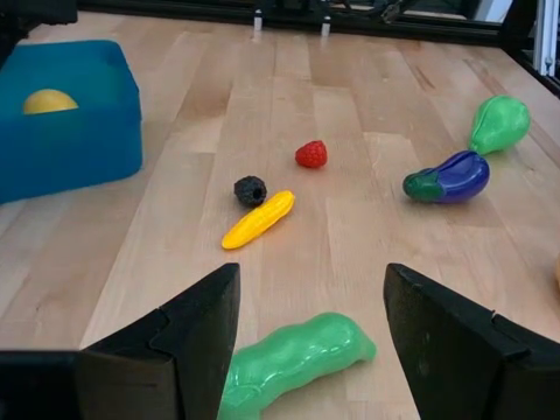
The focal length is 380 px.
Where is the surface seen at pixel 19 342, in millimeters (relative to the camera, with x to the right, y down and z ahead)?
(-136, 69, 193)

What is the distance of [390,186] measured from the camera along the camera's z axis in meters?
0.32

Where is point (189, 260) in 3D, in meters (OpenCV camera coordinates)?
(-0.058, 0.033, 0.242)

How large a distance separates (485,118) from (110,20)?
53.3cm

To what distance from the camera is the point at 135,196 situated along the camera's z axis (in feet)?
0.93

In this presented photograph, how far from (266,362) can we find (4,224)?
0.676 feet

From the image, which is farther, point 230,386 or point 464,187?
point 464,187

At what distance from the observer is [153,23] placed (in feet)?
1.86

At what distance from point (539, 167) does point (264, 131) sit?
0.27 m

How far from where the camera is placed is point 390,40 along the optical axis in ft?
1.96

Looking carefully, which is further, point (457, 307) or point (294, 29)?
point (294, 29)

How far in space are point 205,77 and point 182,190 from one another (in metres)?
0.21

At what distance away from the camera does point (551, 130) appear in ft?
1.38

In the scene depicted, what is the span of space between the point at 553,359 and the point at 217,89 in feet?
1.37

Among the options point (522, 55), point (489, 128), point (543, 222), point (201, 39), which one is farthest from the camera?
point (522, 55)

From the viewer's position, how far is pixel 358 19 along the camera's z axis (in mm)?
596

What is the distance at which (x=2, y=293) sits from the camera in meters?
0.21

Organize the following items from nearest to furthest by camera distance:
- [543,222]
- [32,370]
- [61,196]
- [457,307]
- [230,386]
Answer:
[32,370], [457,307], [230,386], [61,196], [543,222]

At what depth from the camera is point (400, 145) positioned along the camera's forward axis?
36.8 cm

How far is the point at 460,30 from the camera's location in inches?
24.14

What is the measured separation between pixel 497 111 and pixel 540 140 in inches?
3.47

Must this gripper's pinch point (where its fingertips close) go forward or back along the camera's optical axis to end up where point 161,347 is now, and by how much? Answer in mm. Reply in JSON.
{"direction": "back", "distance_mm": 50}

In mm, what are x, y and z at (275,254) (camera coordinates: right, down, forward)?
(-3, 30, 252)

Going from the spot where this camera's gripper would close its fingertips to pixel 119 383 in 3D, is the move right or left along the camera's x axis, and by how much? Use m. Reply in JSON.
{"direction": "left", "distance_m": 0.028}

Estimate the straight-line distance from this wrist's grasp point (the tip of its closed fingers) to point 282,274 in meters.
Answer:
0.13

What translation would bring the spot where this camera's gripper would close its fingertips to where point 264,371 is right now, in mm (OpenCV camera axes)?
(-17, 52, 58)

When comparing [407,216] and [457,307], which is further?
[407,216]
